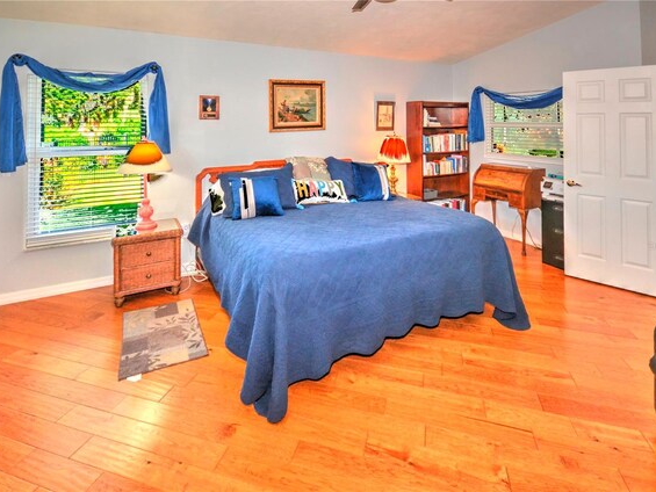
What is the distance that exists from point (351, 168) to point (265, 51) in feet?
4.95

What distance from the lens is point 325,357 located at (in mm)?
2274

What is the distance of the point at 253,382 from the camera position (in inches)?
80.8

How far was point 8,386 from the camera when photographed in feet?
7.45

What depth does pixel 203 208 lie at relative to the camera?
150 inches

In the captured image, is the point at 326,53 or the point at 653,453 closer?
the point at 653,453

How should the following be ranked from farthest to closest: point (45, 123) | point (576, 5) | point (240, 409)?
point (576, 5) > point (45, 123) > point (240, 409)

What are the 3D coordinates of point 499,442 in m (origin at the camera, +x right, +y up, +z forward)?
(0.76, -0.87, 1.86)

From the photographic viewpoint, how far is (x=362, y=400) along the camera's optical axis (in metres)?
2.17

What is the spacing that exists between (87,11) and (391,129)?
11.3ft

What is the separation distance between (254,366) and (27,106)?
3.02 meters

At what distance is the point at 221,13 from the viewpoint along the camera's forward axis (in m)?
3.44

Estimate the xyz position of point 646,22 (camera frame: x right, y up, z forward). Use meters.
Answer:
(2.83, 1.99, 3.76)

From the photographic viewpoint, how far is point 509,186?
4.86 meters

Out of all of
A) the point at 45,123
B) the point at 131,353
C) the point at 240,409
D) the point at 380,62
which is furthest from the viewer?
the point at 380,62

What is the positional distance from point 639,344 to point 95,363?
3.46 m

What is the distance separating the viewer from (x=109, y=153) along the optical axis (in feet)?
12.3

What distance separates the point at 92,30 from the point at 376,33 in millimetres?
2630

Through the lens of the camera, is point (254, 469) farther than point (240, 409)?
No

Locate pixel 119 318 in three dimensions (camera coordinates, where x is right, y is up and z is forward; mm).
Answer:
(-1632, -566, 3202)

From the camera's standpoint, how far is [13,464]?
5.63 ft

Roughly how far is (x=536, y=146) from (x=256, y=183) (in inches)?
141

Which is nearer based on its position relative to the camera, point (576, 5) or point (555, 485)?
point (555, 485)
